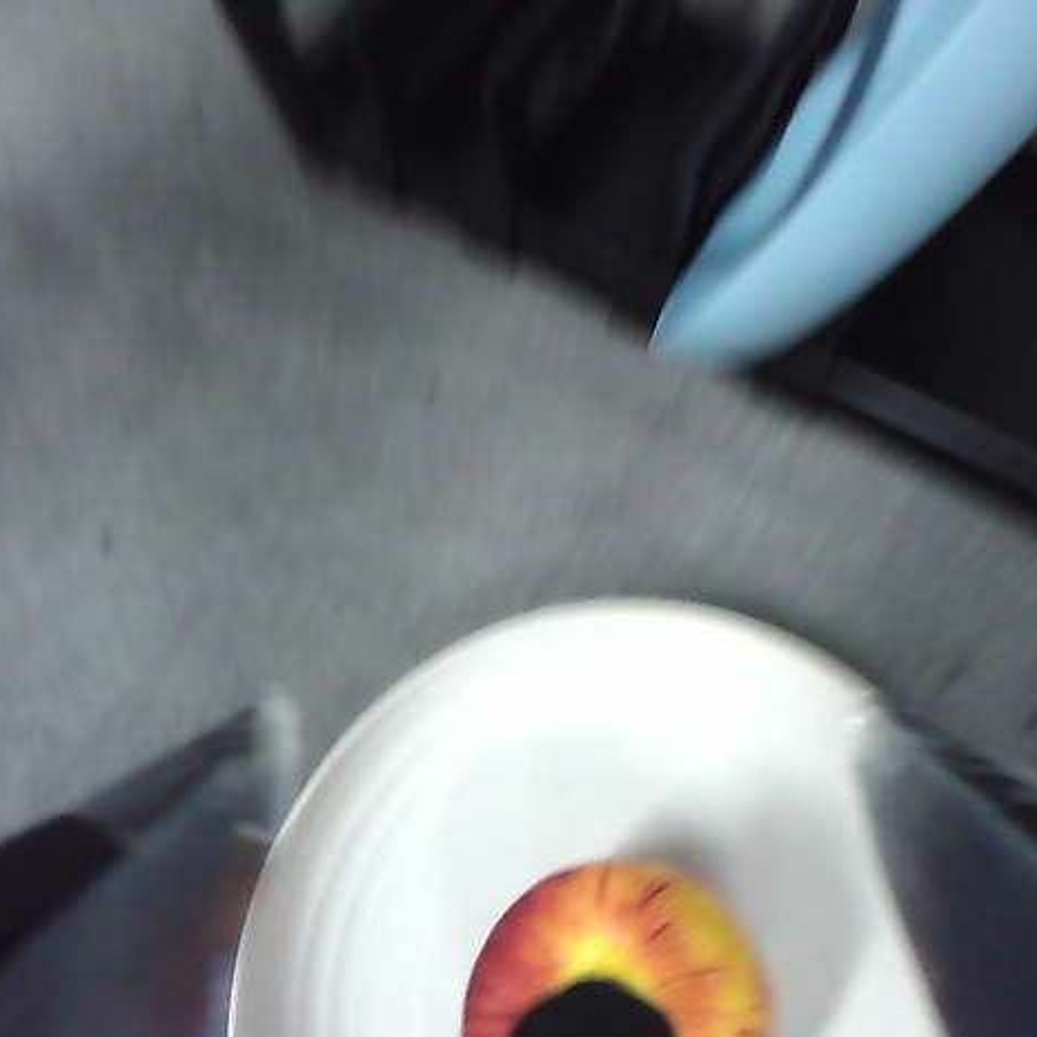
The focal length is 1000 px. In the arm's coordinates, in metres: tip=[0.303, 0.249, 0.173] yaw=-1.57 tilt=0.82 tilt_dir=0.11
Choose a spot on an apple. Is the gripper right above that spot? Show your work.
Apple: at (615, 969)
Where the gripper would land: (635, 870)
Offset right in the picture ≈ -0.002 m
Offset up in the picture ≈ -0.027 m
Picture right, in the arm's axes = (cos(yaw), sin(yaw)) = (cos(-1.57), sin(-1.57)) = (0.001, -1.000)
Picture up, in the arm's axes = (-sin(yaw), cos(yaw)) = (1.000, 0.001)
Move = offset right × picture right + offset up × picture up = -0.002 × (0.001, -1.000) + (-0.027) × (1.000, 0.001) = (-0.027, 0.002) m
Goal = tip + move = (0.303, 0.249) + (-0.027, 0.002) = (0.276, 0.251) m
Length of the move = √((-0.027)² + 0.002²) = 0.027 m
Lined up (within 0.02 m)? 0.027 ≥ 0.02, so no
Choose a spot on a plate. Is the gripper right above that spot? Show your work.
Plate: at (428, 846)
Where the gripper would land: (635, 870)
Offset right in the picture ≈ -0.059 m
Offset up in the picture ≈ 0.006 m
Picture right, in the arm's axes = (cos(yaw), sin(yaw)) = (cos(-1.57), sin(-1.57)) = (0.001, -1.000)
Picture up, in the arm's axes = (-sin(yaw), cos(yaw)) = (1.000, 0.001)
Move = offset right × picture right + offset up × picture up = -0.059 × (0.001, -1.000) + 0.006 × (1.000, 0.001) = (0.006, 0.059) m
Goal = tip + move = (0.303, 0.249) + (0.006, 0.059) = (0.309, 0.308) m
Length of the move = √(0.006² + 0.059²) = 0.059 m
Lined up (within 0.02 m)? 0.059 ≥ 0.02, so no
